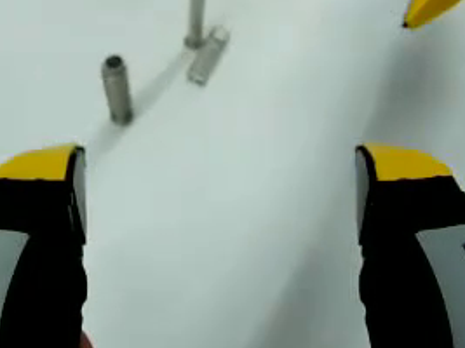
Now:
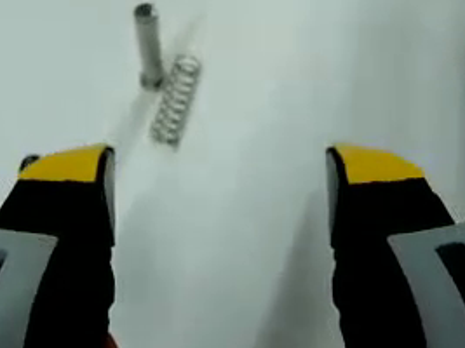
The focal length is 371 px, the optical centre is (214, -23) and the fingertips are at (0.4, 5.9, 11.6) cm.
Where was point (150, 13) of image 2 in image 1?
out of view
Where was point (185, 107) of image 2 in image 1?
[212, 64]
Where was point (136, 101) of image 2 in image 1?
[177, 56]
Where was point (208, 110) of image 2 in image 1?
[231, 69]
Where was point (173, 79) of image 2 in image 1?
[206, 44]
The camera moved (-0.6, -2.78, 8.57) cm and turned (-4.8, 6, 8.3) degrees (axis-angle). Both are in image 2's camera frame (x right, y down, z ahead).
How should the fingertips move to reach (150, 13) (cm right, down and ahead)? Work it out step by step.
Same point in image 1: out of view, so can't triangulate
Depth ~ 17.1 cm
Right of the camera = (x - centre x) * depth / focal length = (150 - 214) * 17.1 / 371 = -2.9 cm
Down from the camera = (y - centre y) * depth / focal length = (13 - (-23)) * 17.1 / 371 = 1.7 cm
Offset = (right, down, depth) - fingertips = (-2.9, 1.7, 17.1) - (0.4, 5.9, 11.6) = (-3.3, -4.2, 5.5) cm
Would closing now pinch that exact spot? no
